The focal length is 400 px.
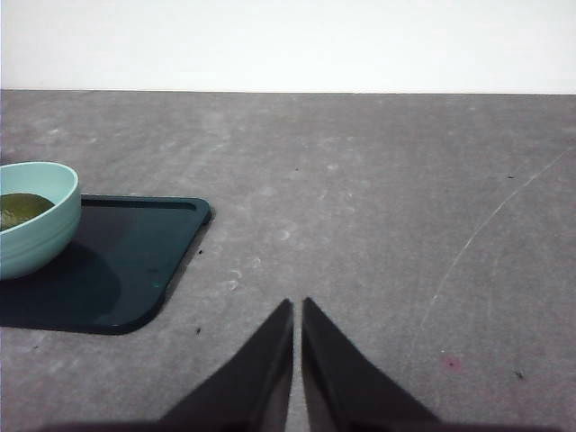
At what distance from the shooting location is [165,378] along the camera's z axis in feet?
0.79

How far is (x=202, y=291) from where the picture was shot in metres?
0.30

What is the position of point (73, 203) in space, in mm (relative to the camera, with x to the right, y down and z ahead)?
(-166, -8, 306)

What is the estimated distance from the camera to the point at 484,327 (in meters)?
0.26

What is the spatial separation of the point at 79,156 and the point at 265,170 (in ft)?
0.80

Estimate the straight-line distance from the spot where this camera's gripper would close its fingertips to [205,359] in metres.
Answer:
0.15

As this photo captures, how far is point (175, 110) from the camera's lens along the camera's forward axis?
65.0cm

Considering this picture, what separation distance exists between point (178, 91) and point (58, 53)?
0.22 metres

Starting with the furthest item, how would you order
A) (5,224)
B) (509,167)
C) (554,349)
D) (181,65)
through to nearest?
1. (181,65)
2. (509,167)
3. (5,224)
4. (554,349)

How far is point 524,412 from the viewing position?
213 millimetres

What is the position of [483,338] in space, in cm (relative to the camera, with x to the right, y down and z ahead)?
(11.7, 7.7, 25.4)

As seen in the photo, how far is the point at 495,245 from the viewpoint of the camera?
0.33m

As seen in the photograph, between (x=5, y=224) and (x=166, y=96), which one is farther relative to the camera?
(x=166, y=96)

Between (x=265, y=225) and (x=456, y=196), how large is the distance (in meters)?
0.19

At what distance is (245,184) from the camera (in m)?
0.43

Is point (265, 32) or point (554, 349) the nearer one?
point (554, 349)

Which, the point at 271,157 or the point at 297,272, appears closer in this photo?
the point at 297,272

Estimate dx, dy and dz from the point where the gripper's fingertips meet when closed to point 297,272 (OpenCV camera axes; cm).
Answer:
(0.1, 1.5, 18.9)

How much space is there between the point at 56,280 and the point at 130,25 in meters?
0.53

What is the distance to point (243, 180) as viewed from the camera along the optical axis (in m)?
0.44

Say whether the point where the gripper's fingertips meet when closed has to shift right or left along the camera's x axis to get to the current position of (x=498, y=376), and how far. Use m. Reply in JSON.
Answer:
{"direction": "right", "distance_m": 0.114}

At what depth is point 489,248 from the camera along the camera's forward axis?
0.33 m

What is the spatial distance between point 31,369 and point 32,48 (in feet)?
2.28

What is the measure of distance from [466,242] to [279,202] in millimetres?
174

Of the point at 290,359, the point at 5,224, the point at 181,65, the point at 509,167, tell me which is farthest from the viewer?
the point at 181,65

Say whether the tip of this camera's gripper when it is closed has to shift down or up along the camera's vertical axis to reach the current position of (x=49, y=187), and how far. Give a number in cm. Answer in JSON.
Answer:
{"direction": "up", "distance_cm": 5.3}

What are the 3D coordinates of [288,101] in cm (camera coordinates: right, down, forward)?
(-1.1, -18.7, 66.8)
